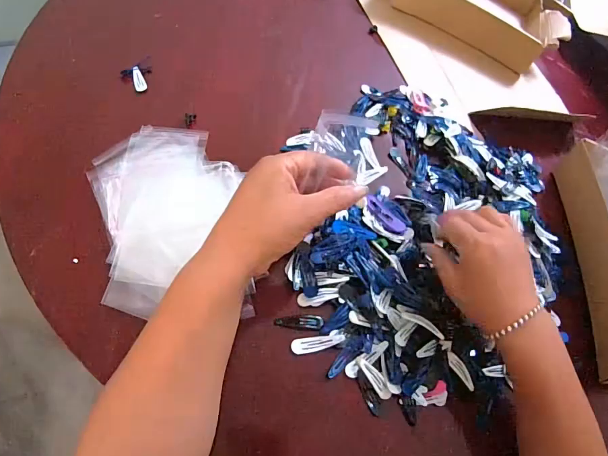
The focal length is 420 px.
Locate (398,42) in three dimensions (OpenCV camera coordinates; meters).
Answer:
(0.147, -0.301, 0.608)

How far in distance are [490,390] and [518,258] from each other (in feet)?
0.468

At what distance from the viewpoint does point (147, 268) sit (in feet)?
1.182

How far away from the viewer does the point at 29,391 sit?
96.5 centimetres

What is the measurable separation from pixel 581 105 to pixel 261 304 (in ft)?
2.420

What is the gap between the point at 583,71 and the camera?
2.256 feet

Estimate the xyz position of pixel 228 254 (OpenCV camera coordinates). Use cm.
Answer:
(-5.3, 1.8, 28.6)

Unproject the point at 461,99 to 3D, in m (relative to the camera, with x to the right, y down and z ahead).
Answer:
(0.234, -0.199, 0.573)

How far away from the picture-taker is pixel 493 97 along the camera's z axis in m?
0.590

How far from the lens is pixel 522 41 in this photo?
1.909ft

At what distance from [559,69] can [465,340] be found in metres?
0.687

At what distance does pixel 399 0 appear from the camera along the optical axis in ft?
2.083

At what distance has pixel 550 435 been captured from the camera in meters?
0.274

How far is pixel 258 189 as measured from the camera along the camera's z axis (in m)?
0.303

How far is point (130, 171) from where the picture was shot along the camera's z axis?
408 mm
